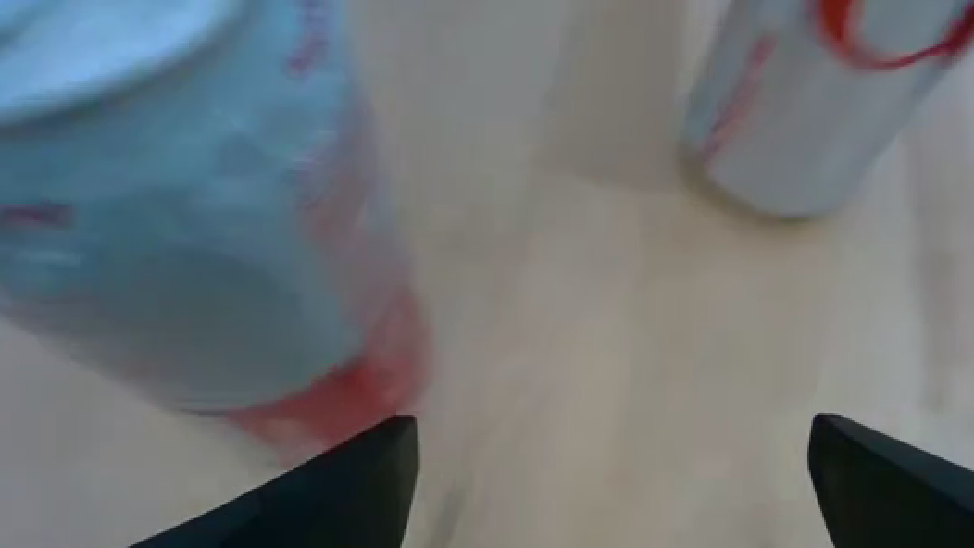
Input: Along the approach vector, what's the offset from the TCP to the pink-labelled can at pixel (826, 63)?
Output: 69 mm
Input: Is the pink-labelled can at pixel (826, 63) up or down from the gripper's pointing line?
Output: up
